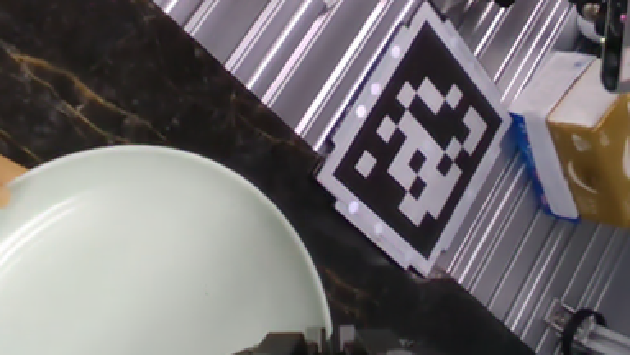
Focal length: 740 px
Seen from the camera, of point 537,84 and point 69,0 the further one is point 537,84.
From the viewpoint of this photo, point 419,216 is 638 mm away.
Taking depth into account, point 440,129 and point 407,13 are 106 mm apart.
